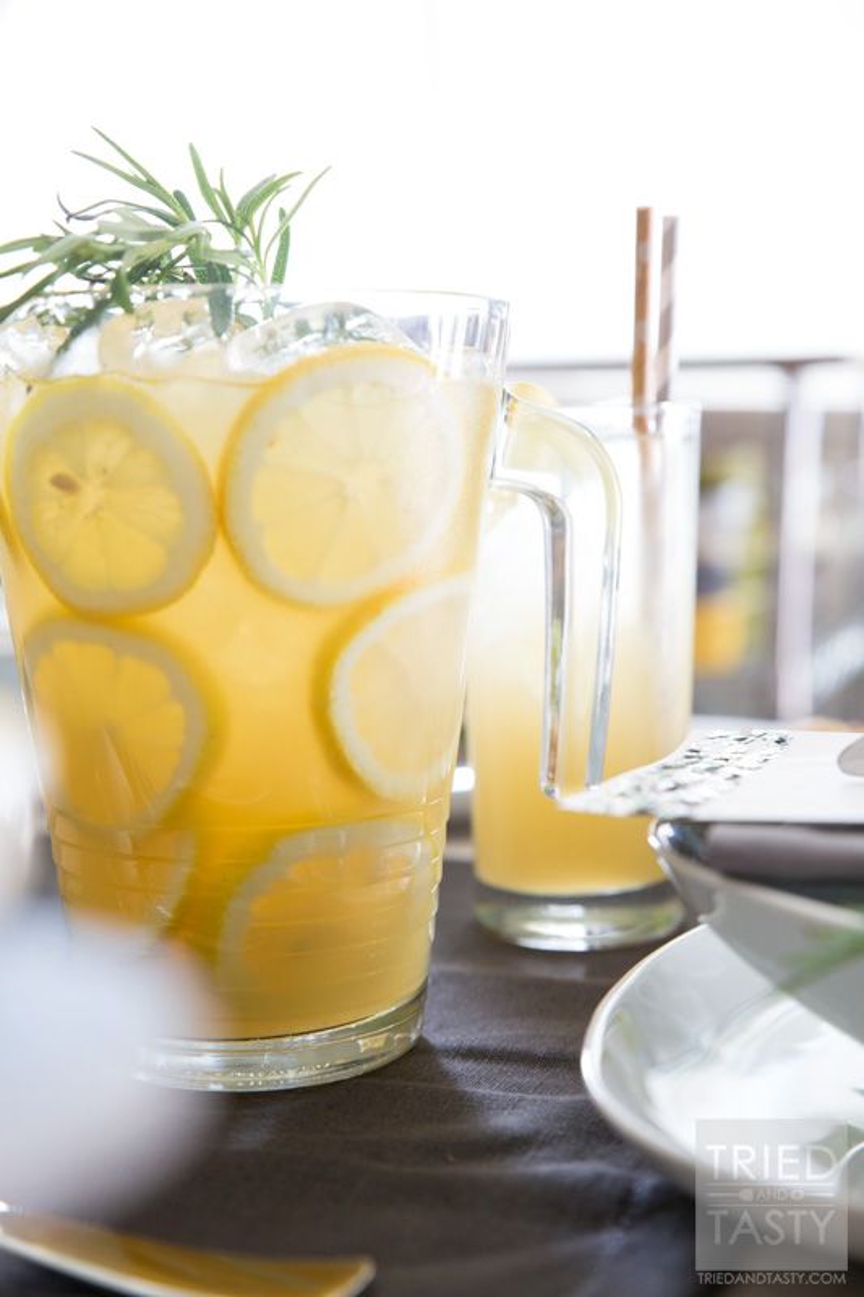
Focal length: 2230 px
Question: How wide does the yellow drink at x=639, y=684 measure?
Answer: About 6.1 centimetres.

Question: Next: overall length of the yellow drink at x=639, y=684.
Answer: My estimate is 14.9 centimetres.

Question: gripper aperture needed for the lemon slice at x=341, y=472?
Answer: 6.0 centimetres, roughly.

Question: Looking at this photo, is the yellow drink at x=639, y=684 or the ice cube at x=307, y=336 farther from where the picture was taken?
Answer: That would be the yellow drink.

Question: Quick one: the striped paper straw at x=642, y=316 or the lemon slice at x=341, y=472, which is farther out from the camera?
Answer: The farther one is the striped paper straw.

